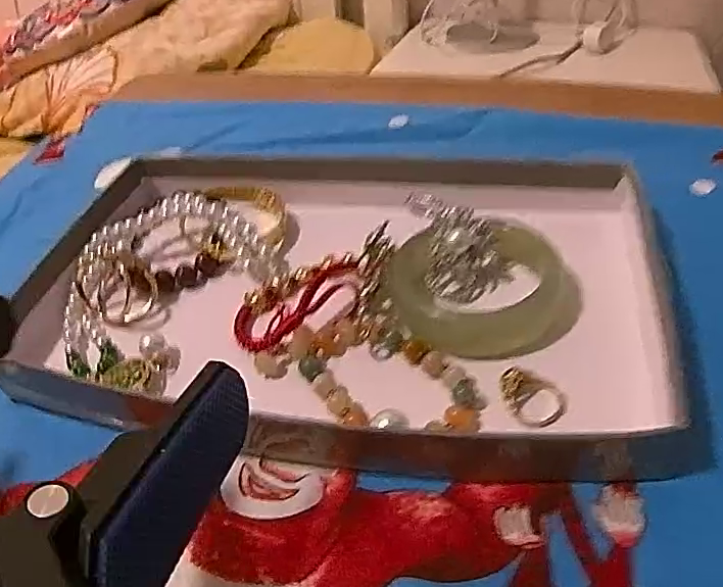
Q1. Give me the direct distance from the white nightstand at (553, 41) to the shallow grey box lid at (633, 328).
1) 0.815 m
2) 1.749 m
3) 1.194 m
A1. 1

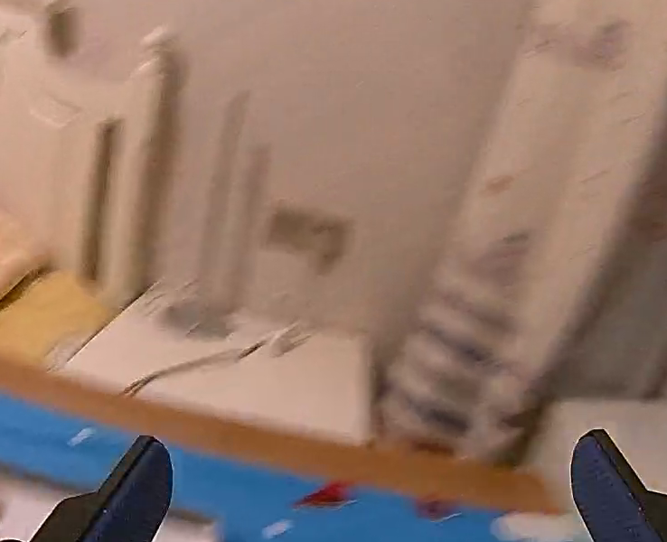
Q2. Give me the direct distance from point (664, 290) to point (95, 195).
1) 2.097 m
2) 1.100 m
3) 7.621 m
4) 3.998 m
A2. 2

